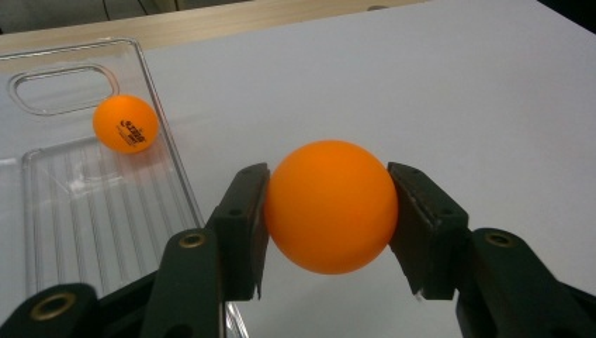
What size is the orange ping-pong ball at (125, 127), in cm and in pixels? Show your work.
Real size: about 3.8 cm
Opposite edges: (125, 95), (125, 152)
Size in the image = 152 - 95 = 57 px
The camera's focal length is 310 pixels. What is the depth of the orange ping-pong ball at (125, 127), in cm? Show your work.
Depth = focal length * real size / size in the image = 310 * 3.8 / 57 = 20.7 cm
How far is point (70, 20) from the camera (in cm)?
117.9
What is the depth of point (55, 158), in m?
0.214
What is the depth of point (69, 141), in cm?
22.3
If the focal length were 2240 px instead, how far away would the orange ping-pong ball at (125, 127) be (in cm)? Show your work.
Depth = focal length * real size / size in the image = 2240 * 3.8 / 57 = 149.3 cm
